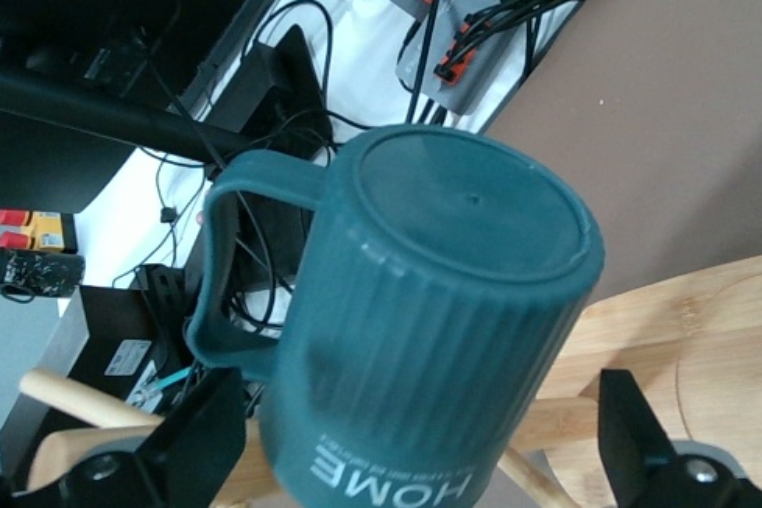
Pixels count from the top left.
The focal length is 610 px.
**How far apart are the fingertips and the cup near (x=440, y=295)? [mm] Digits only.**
52

